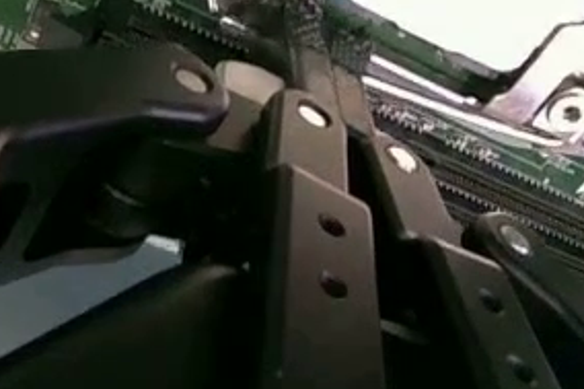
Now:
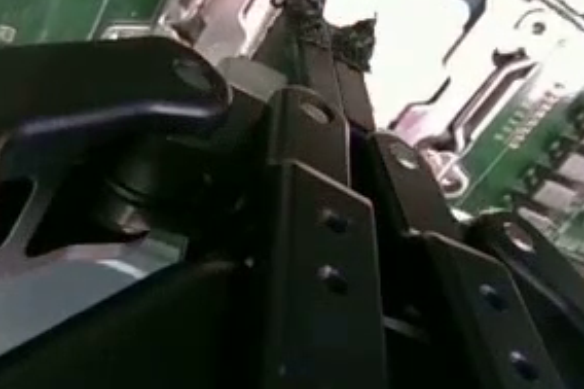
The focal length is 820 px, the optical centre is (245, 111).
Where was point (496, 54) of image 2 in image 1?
out of view
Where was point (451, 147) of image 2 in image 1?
out of view
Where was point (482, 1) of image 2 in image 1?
out of view
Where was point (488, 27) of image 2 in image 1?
out of view
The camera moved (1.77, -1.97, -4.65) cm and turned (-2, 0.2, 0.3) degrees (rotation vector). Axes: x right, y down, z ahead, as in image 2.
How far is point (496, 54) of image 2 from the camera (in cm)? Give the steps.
Match in image 1: out of view, so can't triangulate
Depth ≈ 19.0 cm
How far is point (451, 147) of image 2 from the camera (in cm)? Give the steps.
Match in image 1: out of view, so can't triangulate
Depth ≈ 20.4 cm
